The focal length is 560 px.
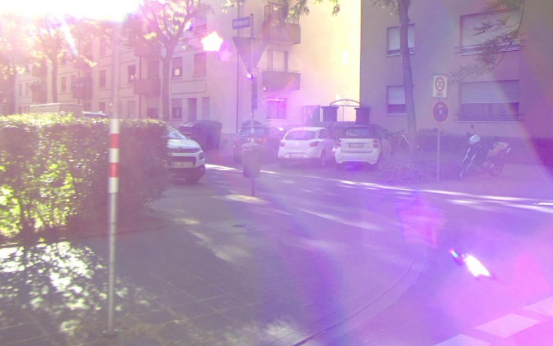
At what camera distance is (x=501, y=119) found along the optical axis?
22.9 metres

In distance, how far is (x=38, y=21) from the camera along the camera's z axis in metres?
45.7

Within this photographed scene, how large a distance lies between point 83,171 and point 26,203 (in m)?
0.79

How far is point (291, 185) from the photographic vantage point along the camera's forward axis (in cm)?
1373

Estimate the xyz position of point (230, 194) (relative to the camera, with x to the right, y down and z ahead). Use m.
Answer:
(-0.88, 0.39, 11.07)

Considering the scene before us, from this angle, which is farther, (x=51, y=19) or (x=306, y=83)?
(x=51, y=19)

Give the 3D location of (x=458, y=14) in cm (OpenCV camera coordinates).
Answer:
(813, -678, 2428)

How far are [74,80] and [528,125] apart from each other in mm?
41716

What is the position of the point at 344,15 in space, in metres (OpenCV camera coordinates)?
(4.64, -10.25, 37.28)

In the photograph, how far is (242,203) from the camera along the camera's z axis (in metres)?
9.98

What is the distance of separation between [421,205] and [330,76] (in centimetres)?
2753

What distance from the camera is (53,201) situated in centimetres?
716

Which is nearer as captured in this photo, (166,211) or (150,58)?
(166,211)

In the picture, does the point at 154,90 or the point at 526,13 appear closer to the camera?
the point at 526,13

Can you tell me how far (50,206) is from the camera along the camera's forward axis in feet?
24.3

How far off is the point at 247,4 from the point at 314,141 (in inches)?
608

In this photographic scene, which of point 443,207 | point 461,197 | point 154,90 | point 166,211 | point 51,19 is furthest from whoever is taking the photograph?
point 51,19

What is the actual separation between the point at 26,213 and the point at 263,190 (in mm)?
5889

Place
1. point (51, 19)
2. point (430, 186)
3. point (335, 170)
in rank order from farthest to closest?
1. point (51, 19)
2. point (335, 170)
3. point (430, 186)

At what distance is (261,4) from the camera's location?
33.1m

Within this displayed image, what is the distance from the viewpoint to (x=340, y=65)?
37.4 m

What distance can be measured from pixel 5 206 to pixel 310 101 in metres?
30.4

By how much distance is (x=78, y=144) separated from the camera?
7.20 m
